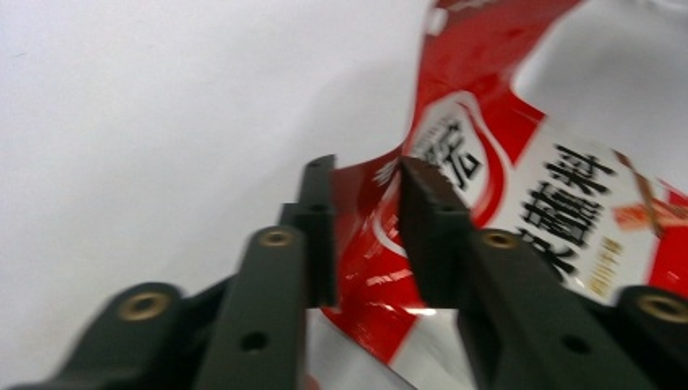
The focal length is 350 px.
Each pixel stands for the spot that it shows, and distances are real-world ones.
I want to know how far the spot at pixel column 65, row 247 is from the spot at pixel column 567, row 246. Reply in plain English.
Somewhere around 18.7 cm.
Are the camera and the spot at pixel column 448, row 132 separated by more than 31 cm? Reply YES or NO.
NO
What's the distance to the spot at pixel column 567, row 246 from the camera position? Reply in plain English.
Maybe 13.7 cm.
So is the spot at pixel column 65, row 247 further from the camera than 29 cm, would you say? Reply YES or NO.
NO
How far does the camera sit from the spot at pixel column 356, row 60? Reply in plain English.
Maybe 19.5 cm.
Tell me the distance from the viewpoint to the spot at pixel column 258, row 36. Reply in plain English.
Estimated at 19.7 cm.
